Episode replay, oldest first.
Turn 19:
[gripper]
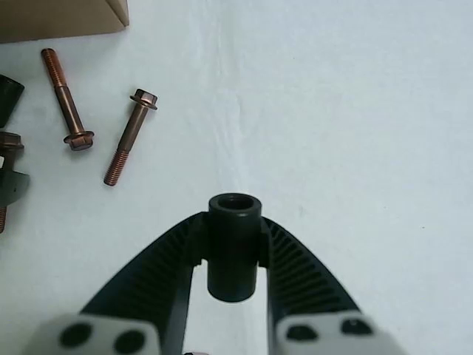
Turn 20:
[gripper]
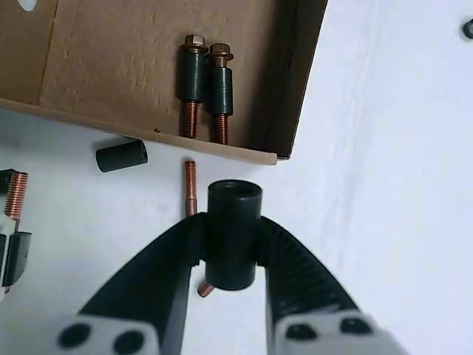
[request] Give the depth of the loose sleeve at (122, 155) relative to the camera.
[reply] about 243 mm
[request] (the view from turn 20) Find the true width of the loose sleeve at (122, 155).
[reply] about 18 mm
